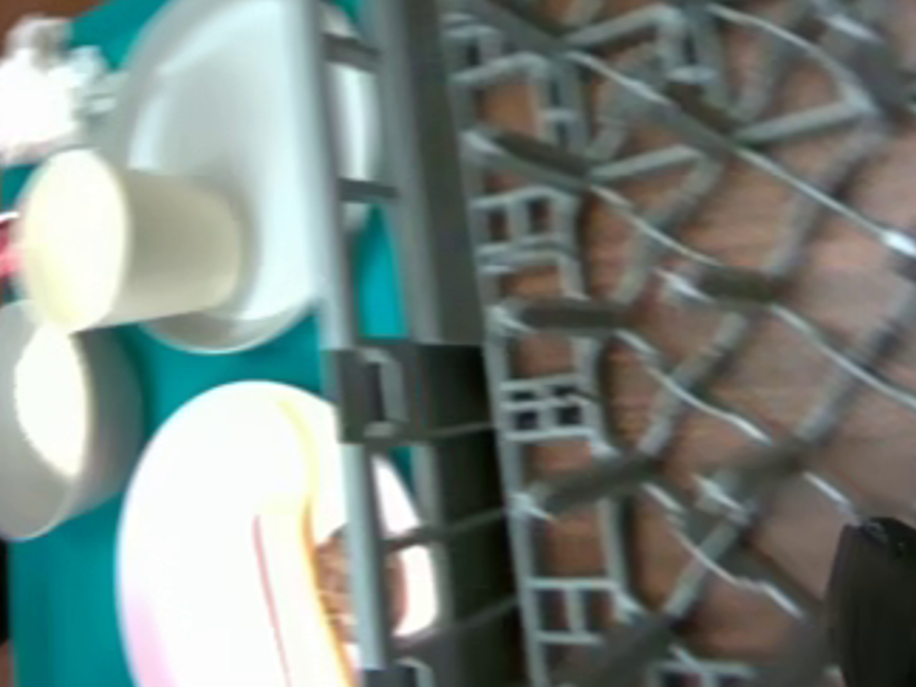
(1) Can you tell whether the white cup located at (131,241) is broader than 3.5 cm? True or false?
Solution: true
(2) The length of the white cup located at (131,241) is what?
Solution: 10.0 cm
